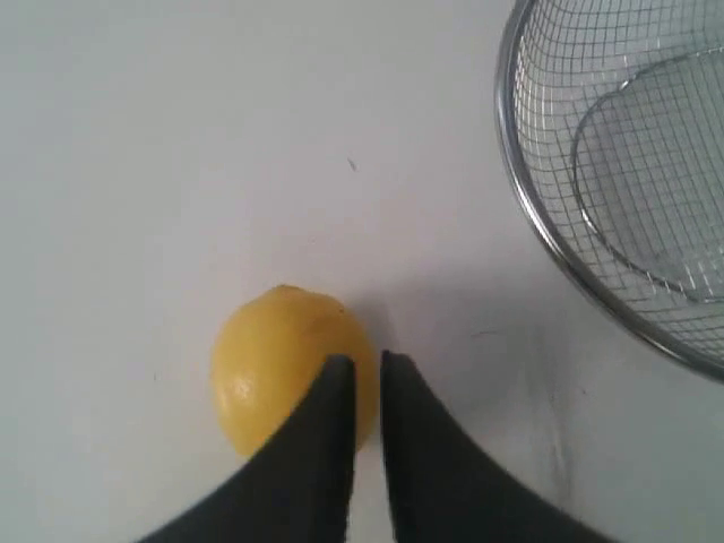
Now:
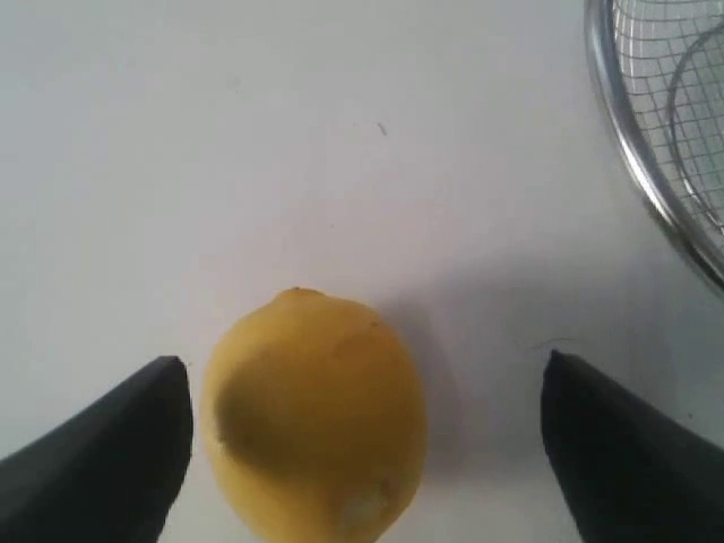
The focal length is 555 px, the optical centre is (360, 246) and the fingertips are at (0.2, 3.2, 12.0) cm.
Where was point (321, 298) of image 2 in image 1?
[301, 292]
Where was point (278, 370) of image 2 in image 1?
[266, 342]
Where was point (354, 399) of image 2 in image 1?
[322, 361]
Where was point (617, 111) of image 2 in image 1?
[516, 168]
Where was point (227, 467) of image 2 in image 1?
[227, 410]
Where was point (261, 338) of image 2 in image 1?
[255, 320]
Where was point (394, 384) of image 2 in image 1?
[353, 351]
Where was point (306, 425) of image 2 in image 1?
[285, 379]
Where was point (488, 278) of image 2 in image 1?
[433, 283]
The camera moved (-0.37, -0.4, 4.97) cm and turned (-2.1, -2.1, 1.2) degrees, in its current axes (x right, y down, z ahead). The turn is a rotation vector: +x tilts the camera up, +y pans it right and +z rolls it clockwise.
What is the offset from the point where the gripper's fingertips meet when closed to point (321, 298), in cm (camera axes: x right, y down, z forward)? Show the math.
In image 1: (301, 292)
Lens distortion: small
Without the rotation = (301, 292) rotated by (2.1, 2.1, -1.2) degrees = (322, 272)
Parallax in y = 272 - 298 = -26 px
Pixels from centre = 272 - 246 = 26 px
Depth = (focal length * move down - pixels from centre * move ahead) / parallax = (555 * (-0.4) - 26 * 4.97) / (-26) = (-222 - 129.22) / (-26) = -351.22 / (-26) = 13.5 cm
Right of the camera = (x - centre x) * depth / focal length = (321 - 360) * 13.5 / 555 = -0.9 cm
Down from the camera = (y - centre y) * depth / focal length = (298 - 246) * 13.5 / 555 = 1.3 cm
Offset = (right, down, depth) - fingertips = (-0.9, 1.3, 13.5) - (0.2, 3.2, 12.0) = (-1.1, -1.9, 1.5) cm
Is that point where the fingertips would close? no
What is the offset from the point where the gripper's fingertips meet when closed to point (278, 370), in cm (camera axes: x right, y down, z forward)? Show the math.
In image 1: (266, 342)
Lens distortion: small
Without the rotation = (266, 342) rotated by (2.1, 2.1, -1.2) degrees = (289, 322)
Parallax in y = 322 - 370 = -48 px
Pixels from centre = 322 - 246 = 76 px
Depth = (focal length * move down - pixels from centre * move ahead) / parallax = (555 * (-0.4) - 76 * 4.97) / (-48) = (-222 - 377.72) / (-48) = -599.72 / (-48) = 12.5 cm
Right of the camera = (x - centre x) * depth / focal length = (278 - 360) * 12.5 / 555 = -1.8 cm
Down from the camera = (y - centre y) * depth / focal length = (370 - 246) * 12.5 / 555 = 2.8 cm
Offset = (right, down, depth) - fingertips = (-1.8, 2.8, 12.5) - (0.2, 3.2, 12.0) = (-2.0, -0.4, 0.5) cm
Is that point where the fingertips would close? maybe
